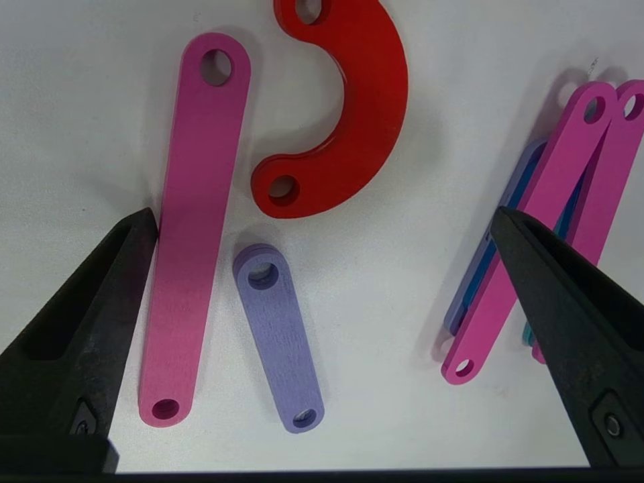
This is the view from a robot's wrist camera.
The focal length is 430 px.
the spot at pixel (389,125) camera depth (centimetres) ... 13
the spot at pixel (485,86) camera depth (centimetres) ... 15
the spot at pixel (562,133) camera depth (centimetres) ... 16
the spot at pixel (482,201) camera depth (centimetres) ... 17
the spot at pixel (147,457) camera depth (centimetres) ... 16
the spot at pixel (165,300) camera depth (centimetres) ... 13
